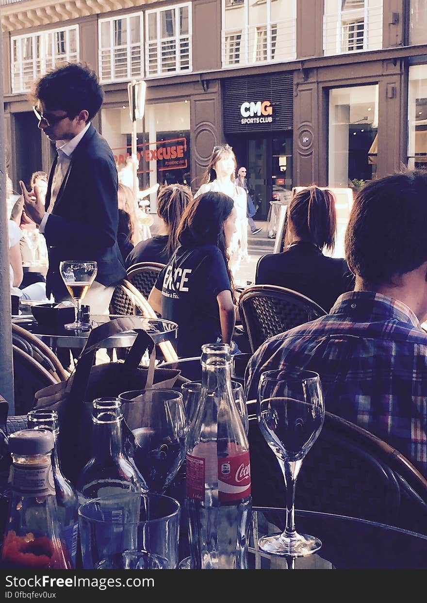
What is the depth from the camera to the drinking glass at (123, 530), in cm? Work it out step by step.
Edge pixels: (78, 530), (179, 530)
Actual span across the view ~ 11.9 cm
Span in pixels = 179 - 78 = 101 px
Focal length ~ 790 px
Distance = focal length * actual span / span in pixels = 790 * 11.9 / 101 = 93.1 cm
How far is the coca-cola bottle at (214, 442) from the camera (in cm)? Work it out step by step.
Edge pixels: (218, 343), (218, 568)
Actual span across the view ~ 31.5 cm
Span in pixels = 568 - 343 = 225 px
Distance = focal length * actual span / span in pixels = 790 * 31.5 / 225 = 110.6 cm
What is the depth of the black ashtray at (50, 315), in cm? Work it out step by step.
Edge pixels: (32, 314), (75, 314)
Actual span across the view ~ 18.5 cm
Span in pixels = 75 - 32 = 43 px
Distance = focal length * actual span / span in pixels = 790 * 18.5 / 43 = 339.9 cm
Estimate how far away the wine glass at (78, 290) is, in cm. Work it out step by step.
Edge pixels: (78, 261), (78, 331)
Actual span across the view ~ 30.1 cm
Span in pixels = 331 - 261 = 70 px
Distance = focal length * actual span / span in pixels = 790 * 30.1 / 70 = 339.7 cm
